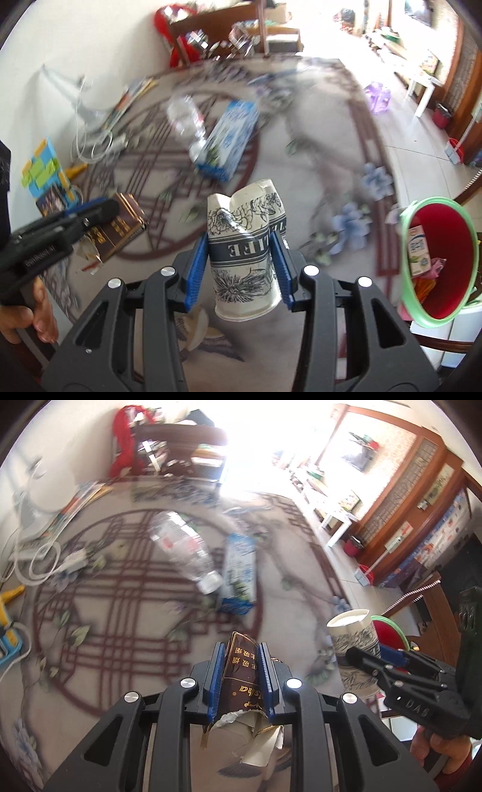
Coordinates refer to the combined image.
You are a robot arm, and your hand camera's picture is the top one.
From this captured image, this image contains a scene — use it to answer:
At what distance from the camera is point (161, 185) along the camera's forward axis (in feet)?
0.989

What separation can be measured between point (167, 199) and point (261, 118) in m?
0.226

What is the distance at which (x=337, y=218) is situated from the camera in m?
0.216

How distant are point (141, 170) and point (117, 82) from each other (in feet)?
1.351

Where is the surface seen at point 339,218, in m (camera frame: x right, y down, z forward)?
(0.131, 0.037, 0.216)

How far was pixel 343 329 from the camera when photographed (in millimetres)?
144

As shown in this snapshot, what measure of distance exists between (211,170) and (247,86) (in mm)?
278

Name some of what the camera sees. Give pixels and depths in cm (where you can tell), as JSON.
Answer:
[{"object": "crumpled paper cup", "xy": [244, 250], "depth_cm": 9.7}, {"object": "red bin", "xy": [437, 259]}]

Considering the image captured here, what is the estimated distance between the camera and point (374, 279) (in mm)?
162

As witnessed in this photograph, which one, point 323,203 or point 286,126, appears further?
point 286,126

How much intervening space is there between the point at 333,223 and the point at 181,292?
20.7cm

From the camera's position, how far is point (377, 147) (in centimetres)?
25.3

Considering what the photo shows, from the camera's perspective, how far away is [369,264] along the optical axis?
17.4 centimetres

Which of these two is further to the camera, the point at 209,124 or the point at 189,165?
the point at 209,124

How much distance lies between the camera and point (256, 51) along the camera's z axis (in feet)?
5.059

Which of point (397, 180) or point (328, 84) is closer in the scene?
point (397, 180)

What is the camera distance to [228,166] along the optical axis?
0.859 ft

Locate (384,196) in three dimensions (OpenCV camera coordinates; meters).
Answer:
(0.213, 0.010, 0.210)
